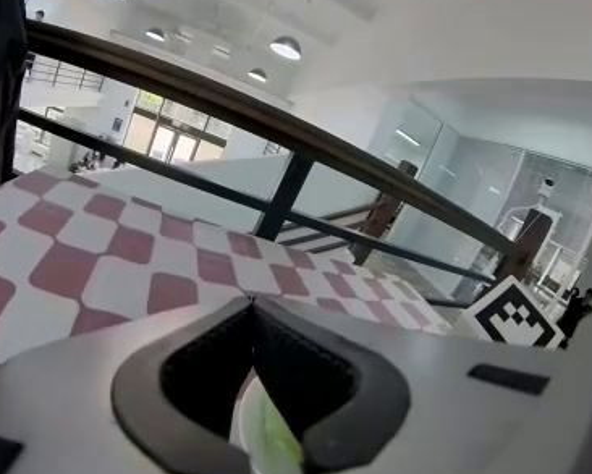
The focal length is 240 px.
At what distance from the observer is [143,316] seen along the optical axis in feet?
0.779

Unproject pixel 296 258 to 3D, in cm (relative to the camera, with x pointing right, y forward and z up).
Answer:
(0.2, 55.8, -4.7)

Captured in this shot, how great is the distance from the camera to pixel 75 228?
26.4cm

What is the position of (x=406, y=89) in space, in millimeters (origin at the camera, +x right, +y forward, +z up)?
(1494, 2693, 1784)

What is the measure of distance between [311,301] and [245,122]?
0.397 m

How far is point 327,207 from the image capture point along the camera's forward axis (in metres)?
2.267

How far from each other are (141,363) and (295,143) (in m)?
0.557

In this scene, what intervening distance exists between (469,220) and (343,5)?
4.109m

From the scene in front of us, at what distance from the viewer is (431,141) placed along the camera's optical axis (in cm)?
360.3

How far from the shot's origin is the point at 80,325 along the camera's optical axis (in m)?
0.180

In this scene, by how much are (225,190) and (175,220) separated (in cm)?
17.0

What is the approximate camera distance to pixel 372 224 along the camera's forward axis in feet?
8.666

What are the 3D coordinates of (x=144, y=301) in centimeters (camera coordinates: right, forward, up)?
(-17.1, 25.4, -8.3)

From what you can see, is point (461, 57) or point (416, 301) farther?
point (461, 57)

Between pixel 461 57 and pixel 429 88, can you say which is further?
pixel 429 88

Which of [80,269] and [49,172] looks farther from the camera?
[49,172]

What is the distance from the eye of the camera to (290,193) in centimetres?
61.7

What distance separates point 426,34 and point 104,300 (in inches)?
138.89

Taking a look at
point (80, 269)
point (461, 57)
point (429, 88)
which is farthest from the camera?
point (429, 88)

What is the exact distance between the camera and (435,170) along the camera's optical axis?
3.817 metres

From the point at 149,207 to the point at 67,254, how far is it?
0.697 feet

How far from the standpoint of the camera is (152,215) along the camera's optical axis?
15.94 inches

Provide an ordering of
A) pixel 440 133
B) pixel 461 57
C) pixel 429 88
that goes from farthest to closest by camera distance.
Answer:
pixel 440 133, pixel 429 88, pixel 461 57
